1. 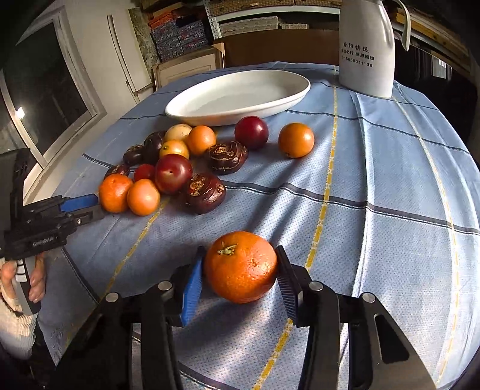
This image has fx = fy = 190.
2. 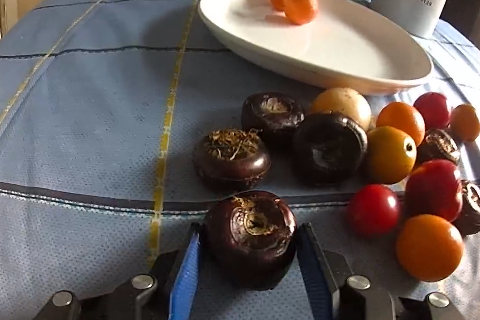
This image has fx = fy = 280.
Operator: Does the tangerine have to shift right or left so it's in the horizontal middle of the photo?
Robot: left
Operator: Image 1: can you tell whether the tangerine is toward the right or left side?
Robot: left
